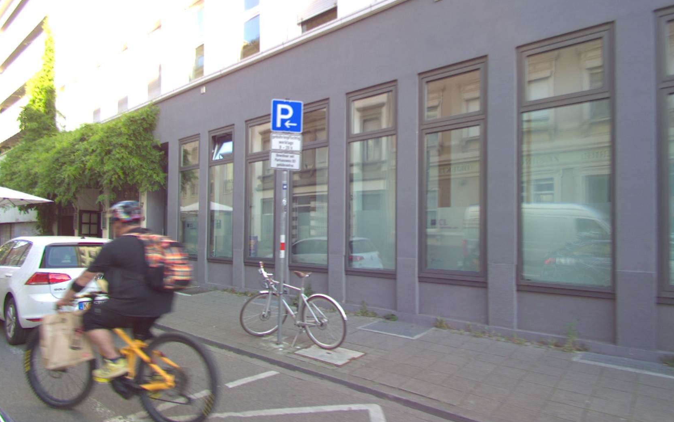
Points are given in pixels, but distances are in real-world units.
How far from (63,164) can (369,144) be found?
1061 cm

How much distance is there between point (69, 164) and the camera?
12.4 metres

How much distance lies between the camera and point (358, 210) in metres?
7.52

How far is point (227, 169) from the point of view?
34.8 feet

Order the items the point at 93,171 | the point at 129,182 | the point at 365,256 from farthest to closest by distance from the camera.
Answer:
1. the point at 93,171
2. the point at 129,182
3. the point at 365,256

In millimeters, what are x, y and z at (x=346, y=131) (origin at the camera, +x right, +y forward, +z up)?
(170, 7353, 1402)

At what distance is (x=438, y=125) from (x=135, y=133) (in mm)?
9120

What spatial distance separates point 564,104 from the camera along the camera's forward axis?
5.13 m

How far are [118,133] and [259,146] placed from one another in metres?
4.81

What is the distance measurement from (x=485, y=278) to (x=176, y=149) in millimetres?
8721

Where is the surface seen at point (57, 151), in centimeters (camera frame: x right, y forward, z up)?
(-903, 1271, 186)

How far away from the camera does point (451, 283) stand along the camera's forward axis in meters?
5.99

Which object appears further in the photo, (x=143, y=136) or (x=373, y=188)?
(x=143, y=136)

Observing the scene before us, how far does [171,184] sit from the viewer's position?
36.1 feet

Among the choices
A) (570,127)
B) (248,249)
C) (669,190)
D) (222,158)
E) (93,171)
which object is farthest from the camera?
(93,171)

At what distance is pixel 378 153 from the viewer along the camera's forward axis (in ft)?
25.1

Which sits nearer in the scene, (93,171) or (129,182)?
(129,182)

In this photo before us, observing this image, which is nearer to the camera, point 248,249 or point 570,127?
point 570,127

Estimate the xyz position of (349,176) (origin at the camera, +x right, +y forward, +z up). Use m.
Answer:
(0.23, 7.36, 0.61)

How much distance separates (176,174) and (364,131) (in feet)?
19.1

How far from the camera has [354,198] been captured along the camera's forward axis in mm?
7399

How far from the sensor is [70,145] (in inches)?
506

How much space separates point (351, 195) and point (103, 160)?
806 cm
